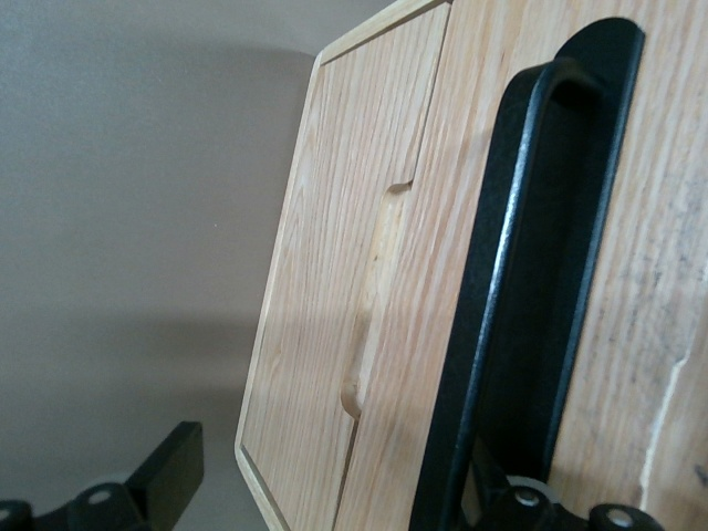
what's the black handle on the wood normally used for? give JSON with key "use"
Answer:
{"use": "gripping to pull or slide something open or closed"}
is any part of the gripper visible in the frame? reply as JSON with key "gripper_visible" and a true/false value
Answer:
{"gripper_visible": true}
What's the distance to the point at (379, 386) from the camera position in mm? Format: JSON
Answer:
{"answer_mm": 202}
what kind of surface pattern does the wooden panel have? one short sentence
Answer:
It has streaky, roughly parallel wood grain lines.
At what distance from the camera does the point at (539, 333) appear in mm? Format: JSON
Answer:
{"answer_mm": 130}
